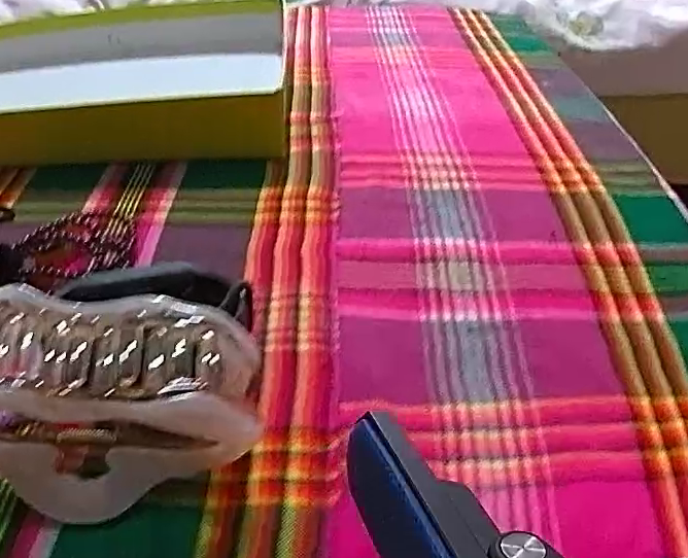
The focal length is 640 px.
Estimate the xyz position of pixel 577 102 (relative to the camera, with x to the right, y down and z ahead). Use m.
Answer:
(0.143, -0.099, 0.347)

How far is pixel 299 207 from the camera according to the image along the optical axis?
25.9cm

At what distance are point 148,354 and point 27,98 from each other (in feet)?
0.927

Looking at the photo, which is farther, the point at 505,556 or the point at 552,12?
the point at 552,12

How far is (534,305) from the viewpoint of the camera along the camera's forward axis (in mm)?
220

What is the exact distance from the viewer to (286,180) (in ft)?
0.898

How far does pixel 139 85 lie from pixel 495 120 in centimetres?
20.5

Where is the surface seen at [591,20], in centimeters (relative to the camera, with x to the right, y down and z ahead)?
(33.1, -30.8, 70.9)

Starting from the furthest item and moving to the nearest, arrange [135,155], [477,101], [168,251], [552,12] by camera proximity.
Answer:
[552,12], [477,101], [135,155], [168,251]

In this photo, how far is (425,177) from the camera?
0.919ft

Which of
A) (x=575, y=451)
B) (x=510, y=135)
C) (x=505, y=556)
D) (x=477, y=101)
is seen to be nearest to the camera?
(x=505, y=556)

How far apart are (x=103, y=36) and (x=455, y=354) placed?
0.321m

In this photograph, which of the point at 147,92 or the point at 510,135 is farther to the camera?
the point at 147,92

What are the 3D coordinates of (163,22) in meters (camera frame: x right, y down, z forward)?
(-0.111, -0.170, 0.380)

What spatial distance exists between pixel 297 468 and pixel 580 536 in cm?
8.1

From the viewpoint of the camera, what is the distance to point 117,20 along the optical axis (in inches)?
14.84

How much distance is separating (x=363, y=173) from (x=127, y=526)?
18.3 centimetres

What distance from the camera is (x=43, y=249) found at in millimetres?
216

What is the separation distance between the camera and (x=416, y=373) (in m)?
0.195

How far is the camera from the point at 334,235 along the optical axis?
0.801 feet

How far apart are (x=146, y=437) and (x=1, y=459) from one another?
4.0 cm

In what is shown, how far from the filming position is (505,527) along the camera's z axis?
0.154 metres

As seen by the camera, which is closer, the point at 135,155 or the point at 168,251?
the point at 168,251
